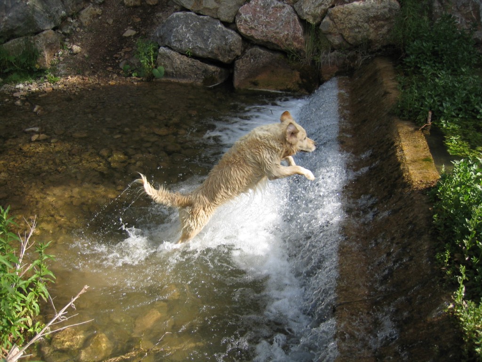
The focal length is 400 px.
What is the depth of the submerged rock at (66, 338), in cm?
412.1
